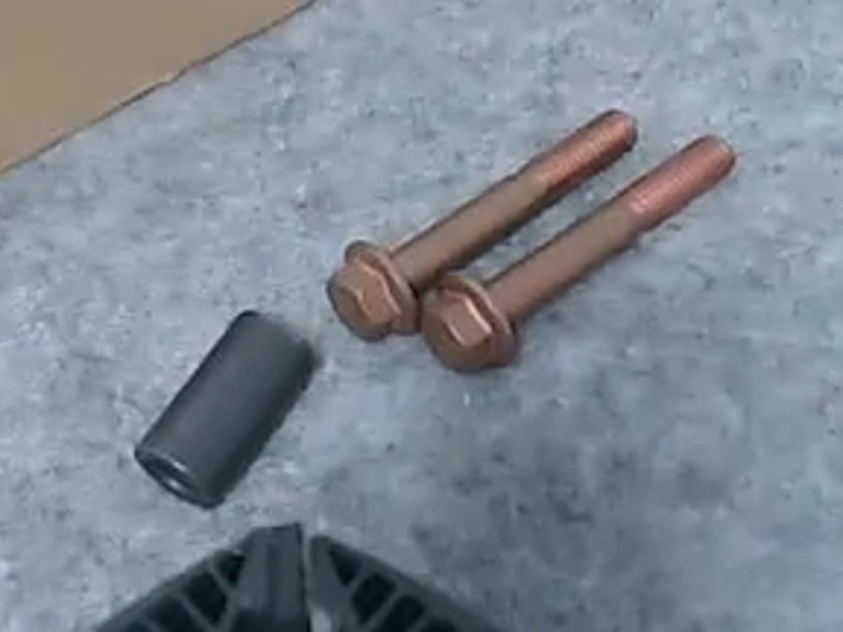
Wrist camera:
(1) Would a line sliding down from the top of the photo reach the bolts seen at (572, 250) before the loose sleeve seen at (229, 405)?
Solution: yes
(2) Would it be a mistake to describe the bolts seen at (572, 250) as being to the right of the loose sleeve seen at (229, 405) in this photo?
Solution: no
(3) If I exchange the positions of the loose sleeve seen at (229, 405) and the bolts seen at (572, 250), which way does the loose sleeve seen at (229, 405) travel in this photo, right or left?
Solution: right
